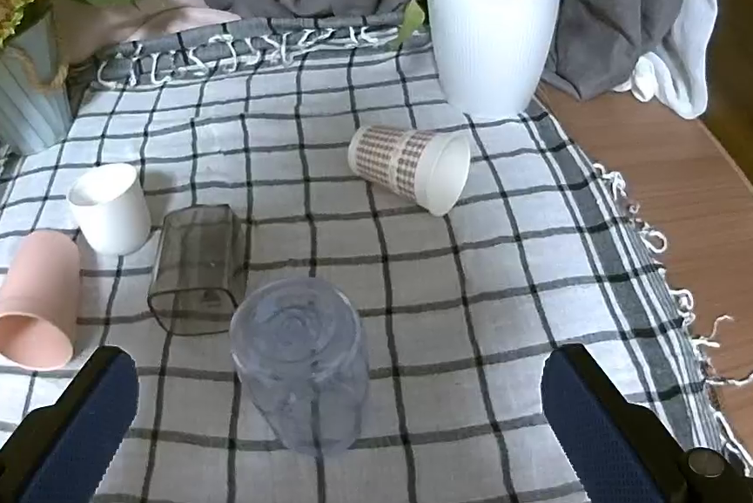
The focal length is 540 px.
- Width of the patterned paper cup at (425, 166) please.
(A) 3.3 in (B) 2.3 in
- B
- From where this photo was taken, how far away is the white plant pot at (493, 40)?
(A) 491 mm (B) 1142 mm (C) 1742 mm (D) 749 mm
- A
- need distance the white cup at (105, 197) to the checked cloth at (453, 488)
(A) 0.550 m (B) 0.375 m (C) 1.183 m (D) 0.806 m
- B
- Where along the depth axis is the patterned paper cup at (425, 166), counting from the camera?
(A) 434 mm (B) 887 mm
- A
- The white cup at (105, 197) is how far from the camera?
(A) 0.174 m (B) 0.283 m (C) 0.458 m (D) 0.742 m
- C
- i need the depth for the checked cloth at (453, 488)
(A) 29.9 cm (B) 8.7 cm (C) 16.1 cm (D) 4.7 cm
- A
